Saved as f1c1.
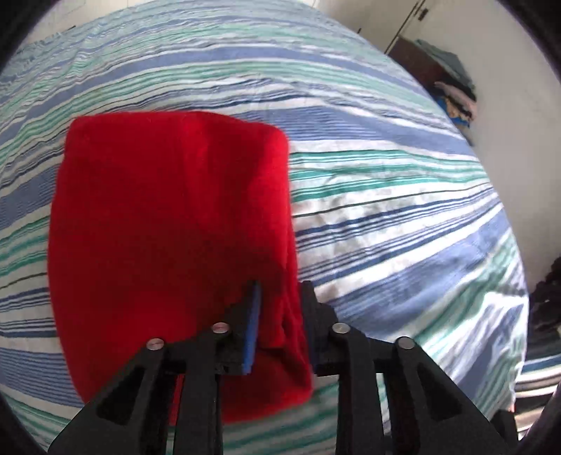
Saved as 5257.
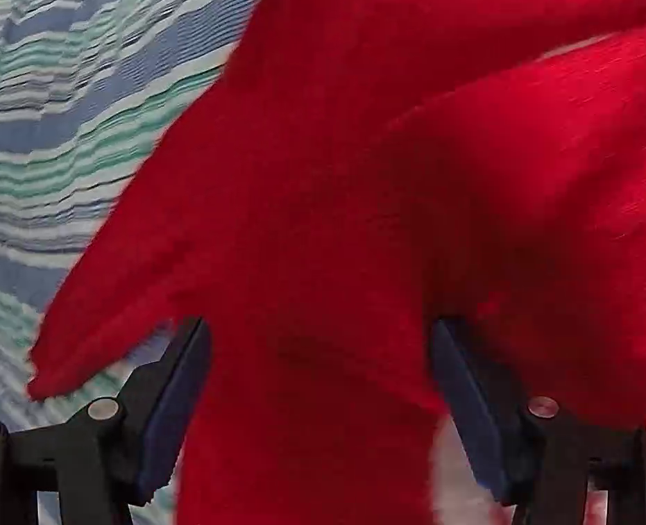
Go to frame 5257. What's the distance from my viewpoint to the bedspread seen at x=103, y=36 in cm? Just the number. 46.5
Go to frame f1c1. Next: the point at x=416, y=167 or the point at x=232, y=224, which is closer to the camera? point at x=232, y=224
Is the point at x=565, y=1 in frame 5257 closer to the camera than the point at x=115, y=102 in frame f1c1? Yes.
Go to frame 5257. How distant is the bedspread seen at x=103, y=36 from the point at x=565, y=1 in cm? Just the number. 56.2
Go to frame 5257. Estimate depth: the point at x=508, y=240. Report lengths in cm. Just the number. 12.9
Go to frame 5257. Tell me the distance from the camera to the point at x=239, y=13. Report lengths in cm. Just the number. 27.1
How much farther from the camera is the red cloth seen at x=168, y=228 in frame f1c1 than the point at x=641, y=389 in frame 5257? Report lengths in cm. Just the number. 2.9
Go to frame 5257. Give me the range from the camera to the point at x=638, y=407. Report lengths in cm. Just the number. 9.6
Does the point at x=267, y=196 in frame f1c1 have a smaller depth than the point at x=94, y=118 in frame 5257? Yes.
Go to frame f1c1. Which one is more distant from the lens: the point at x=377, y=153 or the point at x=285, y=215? point at x=377, y=153
